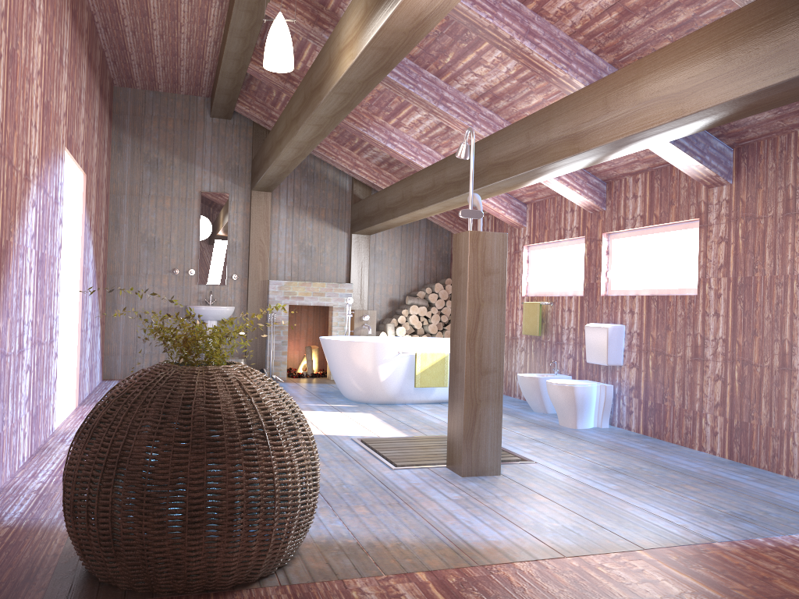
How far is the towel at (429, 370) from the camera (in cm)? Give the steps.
Endpoints: (431, 352), (431, 387)
True size ~ 35.3 cm
Size in the image = 387 - 352 = 35 px
Focal length ~ 690 px
Depth = focal length * true size / size in the image = 690 * 35.3 / 35 = 695.9 cm
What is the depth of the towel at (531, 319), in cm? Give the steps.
Endpoints: (532, 301), (531, 335)
True size ~ 36.2 cm
Size in the image = sqrt((532 - 531)**2 + (335 - 301)**2) = 34 px
Depth = focal length * true size / size in the image = 690 * 36.2 / 34 = 734.6 cm
